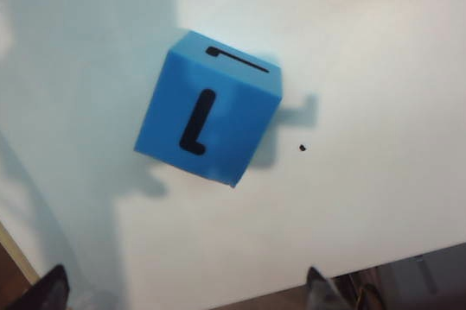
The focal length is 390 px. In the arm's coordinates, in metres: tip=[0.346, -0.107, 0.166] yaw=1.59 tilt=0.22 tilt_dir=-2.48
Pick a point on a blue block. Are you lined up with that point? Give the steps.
Blue block: pixel (218, 95)
Spot straight below the gripper: (225, 157)
Gap right in the image ≈ -0.003 m
Gap up in the image ≈ 0.028 m
Image right, in the arm's axes = (cos(yaw), sin(yaw)) = (cos(1.59), sin(1.59)) = (-0.019, 1.000)
Image up, in the arm's axes = (-sin(yaw), cos(yaw)) = (-1.000, -0.019)
Move = gap right × image right + gap up × image up = -0.003 × (-0.019, 1.000) + 0.028 × (-1.000, -0.019) = (-0.028, -0.004) m
Target = tip + move = (0.346, -0.107) + (-0.028, -0.004) = (0.318, -0.111) m
Distance to move = √((-0.028)² + (-0.004)²) = 0.028 m
Lined up (within 0.02 m)? 0.028 ≥ 0.02, so no
